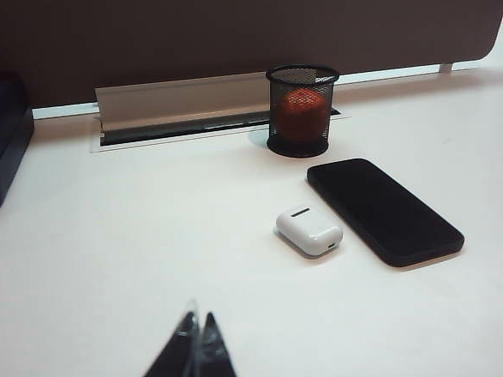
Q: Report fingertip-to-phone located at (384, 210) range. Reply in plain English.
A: Distance from the fingertips to the phone located at (384, 210): 31.9 cm.
